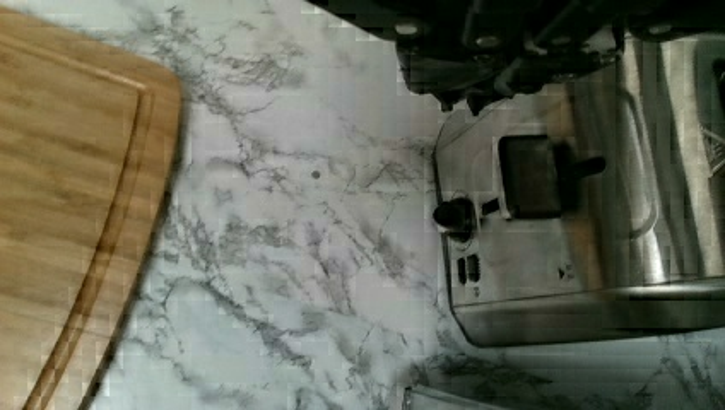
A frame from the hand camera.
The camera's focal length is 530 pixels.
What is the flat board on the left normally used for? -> It is normally used as a surface for cutting and preparing food.
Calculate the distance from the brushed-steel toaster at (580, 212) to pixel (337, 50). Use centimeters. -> 23.2
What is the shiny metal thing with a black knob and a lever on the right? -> A toaster
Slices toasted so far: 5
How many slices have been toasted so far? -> So far, 5 slices have been toasted.
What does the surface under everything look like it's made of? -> It looks like white marble with grey veins, or something made to look like it.
